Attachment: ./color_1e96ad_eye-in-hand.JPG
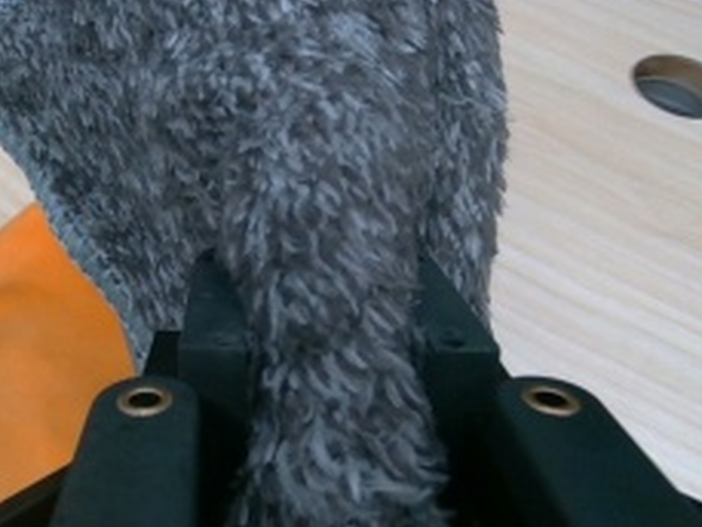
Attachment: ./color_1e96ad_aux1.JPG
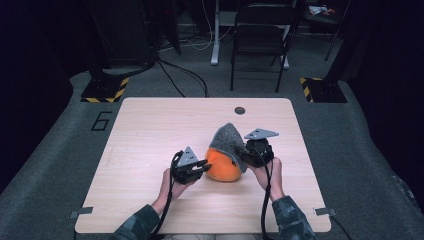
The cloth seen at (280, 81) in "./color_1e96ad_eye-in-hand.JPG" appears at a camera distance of 0.092 metres.
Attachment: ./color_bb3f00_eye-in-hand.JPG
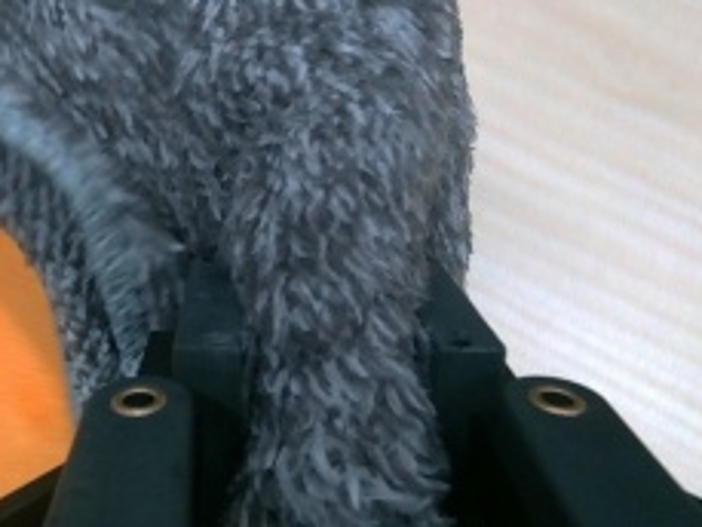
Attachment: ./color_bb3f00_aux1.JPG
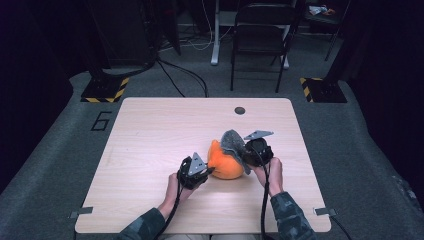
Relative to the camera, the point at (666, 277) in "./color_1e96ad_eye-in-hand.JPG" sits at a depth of 0.303 metres.
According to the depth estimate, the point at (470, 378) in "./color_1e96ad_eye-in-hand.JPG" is 0.080 metres from the camera.
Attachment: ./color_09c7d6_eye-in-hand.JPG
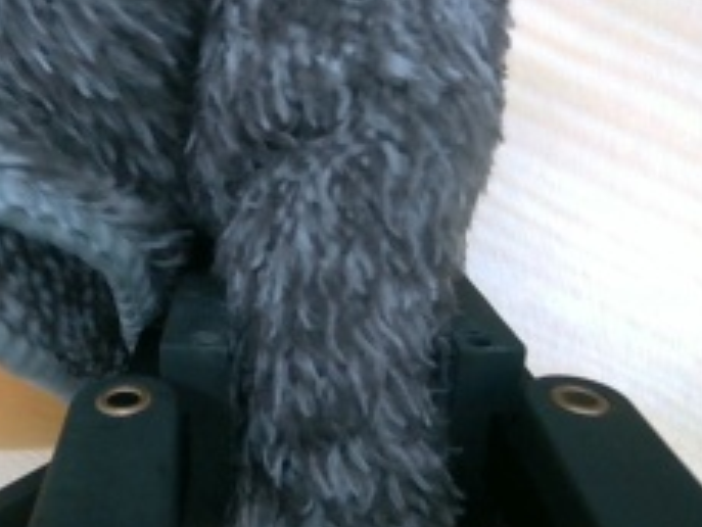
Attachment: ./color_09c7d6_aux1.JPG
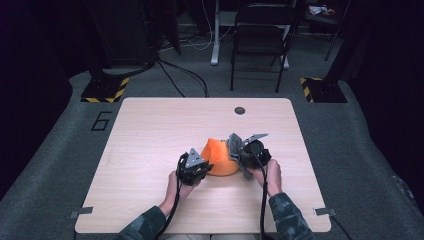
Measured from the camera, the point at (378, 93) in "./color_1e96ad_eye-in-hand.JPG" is 0.093 metres away.
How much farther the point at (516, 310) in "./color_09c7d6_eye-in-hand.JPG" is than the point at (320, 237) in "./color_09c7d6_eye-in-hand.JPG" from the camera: 0.103 metres.
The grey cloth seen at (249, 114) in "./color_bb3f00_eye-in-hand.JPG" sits 0.090 metres from the camera.
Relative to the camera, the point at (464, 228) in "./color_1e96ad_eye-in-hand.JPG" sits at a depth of 0.118 metres.
